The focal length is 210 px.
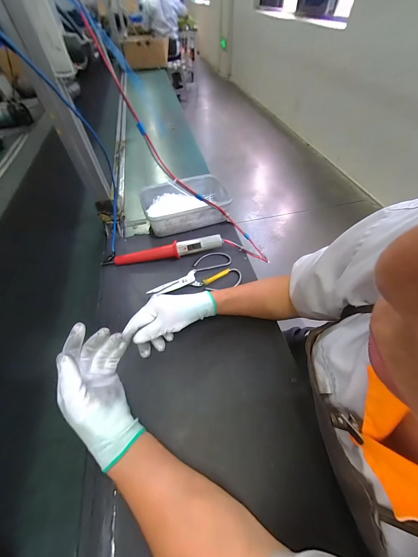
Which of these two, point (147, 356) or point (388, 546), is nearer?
point (388, 546)

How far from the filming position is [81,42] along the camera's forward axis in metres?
0.34

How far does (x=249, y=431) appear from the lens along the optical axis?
315mm

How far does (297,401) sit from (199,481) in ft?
0.57

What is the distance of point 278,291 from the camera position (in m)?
0.41

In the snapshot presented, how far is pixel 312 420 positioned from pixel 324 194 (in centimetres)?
208.8

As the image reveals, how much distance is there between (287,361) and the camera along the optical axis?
1.227 feet

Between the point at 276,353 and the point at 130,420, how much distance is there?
0.828 feet

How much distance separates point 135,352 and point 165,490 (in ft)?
0.63

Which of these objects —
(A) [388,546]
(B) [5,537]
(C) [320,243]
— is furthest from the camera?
(C) [320,243]

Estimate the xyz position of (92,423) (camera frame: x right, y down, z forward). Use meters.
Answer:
(-0.147, 0.183, 0.270)

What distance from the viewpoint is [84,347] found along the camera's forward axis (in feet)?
1.05

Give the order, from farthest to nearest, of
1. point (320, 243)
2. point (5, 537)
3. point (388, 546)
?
point (320, 243) → point (5, 537) → point (388, 546)

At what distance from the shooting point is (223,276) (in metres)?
0.48

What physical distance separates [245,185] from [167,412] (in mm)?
2038

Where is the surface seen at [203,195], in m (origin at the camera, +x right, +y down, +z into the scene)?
(-0.016, -0.248, 0.636)

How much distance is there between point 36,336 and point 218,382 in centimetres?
44.9

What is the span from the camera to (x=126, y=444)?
275 millimetres

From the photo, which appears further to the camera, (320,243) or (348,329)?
(320,243)

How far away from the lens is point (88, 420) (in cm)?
26.9

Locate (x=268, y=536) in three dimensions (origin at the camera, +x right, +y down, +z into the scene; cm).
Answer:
(6.7, 29.0, 24.2)

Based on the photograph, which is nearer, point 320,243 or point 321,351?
point 321,351

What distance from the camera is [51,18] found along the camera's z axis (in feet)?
0.99
